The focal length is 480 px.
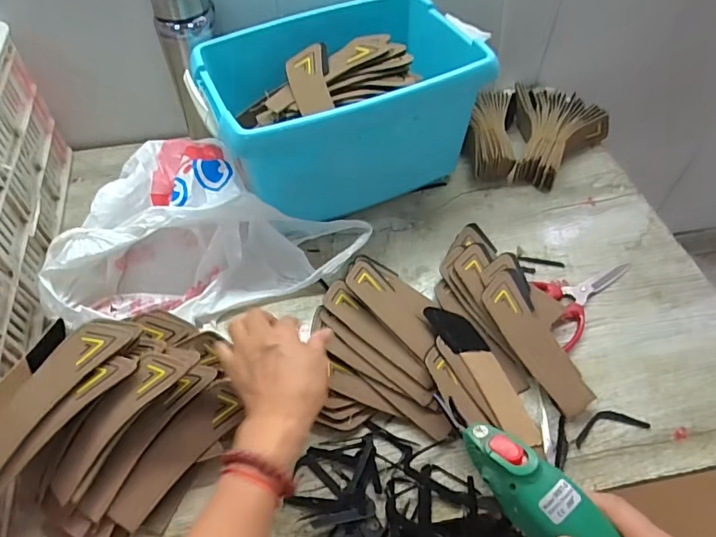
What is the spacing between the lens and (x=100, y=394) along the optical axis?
39.7 cm

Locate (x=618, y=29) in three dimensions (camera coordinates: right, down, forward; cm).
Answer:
(53.4, -48.9, 106.5)

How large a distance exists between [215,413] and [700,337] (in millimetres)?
514

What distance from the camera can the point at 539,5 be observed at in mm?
786

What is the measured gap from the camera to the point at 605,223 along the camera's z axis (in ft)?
2.114

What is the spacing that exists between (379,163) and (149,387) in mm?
375

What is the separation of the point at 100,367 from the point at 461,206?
478 mm

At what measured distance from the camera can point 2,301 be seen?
1.578 feet

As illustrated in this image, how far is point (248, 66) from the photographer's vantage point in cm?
64.2

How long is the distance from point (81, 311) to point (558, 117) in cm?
66.6

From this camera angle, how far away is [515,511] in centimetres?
30.5

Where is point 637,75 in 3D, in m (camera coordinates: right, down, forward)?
(0.586, -0.404, 1.084)

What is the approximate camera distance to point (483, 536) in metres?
0.427

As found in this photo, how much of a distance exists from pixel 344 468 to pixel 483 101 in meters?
0.553

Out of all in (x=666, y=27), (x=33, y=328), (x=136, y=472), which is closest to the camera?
(x=136, y=472)

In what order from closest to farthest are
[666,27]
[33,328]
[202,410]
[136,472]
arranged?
[136,472]
[202,410]
[33,328]
[666,27]

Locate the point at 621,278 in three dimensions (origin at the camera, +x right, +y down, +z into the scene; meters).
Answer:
(0.309, 0.013, 0.588)

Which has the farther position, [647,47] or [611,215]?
[647,47]

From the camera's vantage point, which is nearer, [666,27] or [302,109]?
[302,109]

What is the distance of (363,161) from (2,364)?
1.457 ft

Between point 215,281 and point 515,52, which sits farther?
point 515,52

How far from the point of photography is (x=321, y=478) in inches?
17.05

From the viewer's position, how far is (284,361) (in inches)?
15.47
